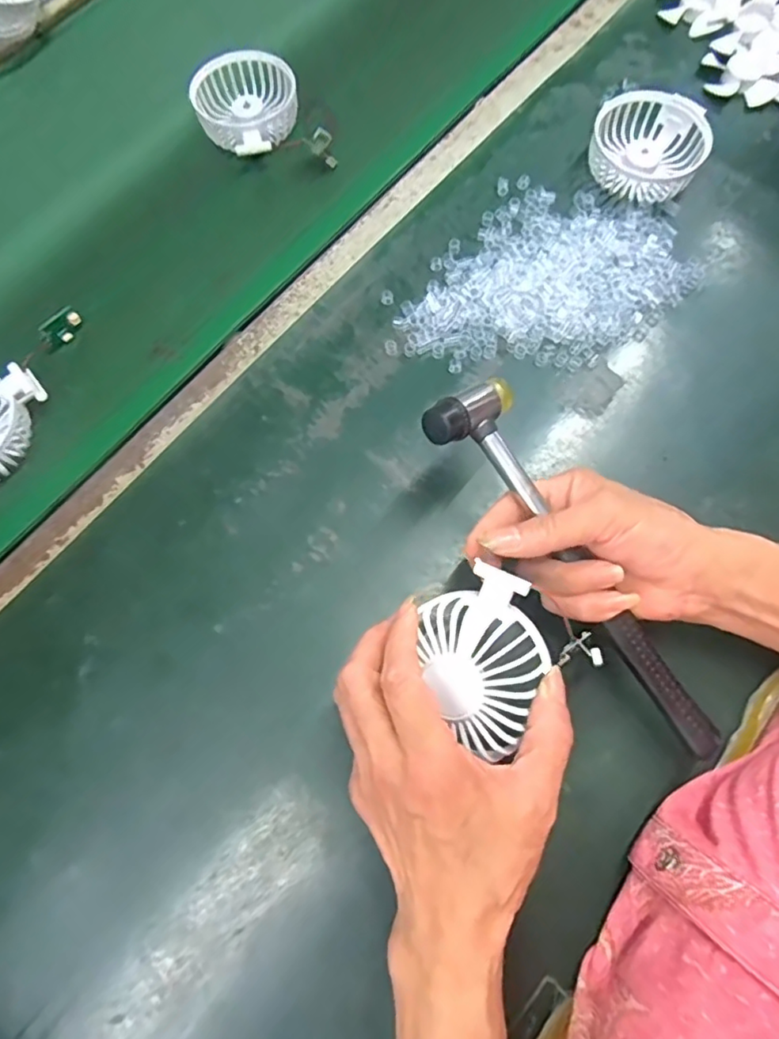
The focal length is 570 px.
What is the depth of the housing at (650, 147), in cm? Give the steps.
Edge pixels: (588, 147), (712, 147)
Actual size ≈ 10.0 cm
Size in pixels = 712 - 588 = 124 px
Distance = focal length · actual size / size in pixels = 570 · 10.0 / 124 = 46.0 cm
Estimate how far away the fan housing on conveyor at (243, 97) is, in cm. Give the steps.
Edge pixels: (190, 101), (298, 102)
Actual size ≈ 9.5 cm
Size in pixels = √((298 - 190)² + (102 - 101)²) = 108 px
Distance = focal length · actual size / size in pixels = 570 · 9.5 / 108 = 50.1 cm
